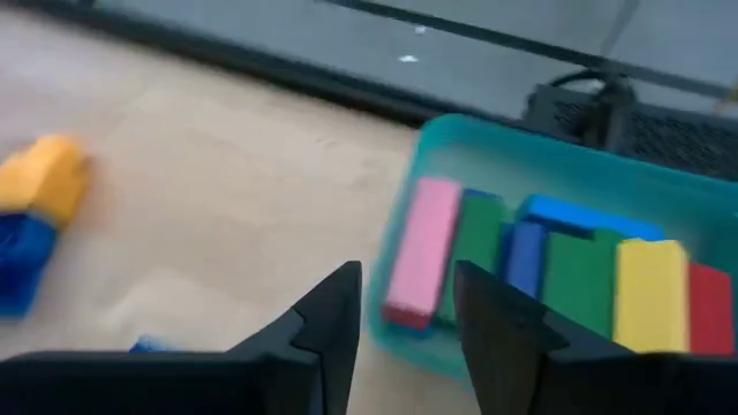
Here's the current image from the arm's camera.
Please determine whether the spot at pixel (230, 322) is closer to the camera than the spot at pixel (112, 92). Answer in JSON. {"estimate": true}
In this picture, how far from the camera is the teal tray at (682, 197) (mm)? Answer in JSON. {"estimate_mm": 198}
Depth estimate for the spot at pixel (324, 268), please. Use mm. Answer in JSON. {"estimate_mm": 236}
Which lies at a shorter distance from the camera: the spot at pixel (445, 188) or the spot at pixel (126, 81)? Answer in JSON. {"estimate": "spot at pixel (445, 188)"}
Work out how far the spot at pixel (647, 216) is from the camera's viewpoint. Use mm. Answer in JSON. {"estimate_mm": 216}
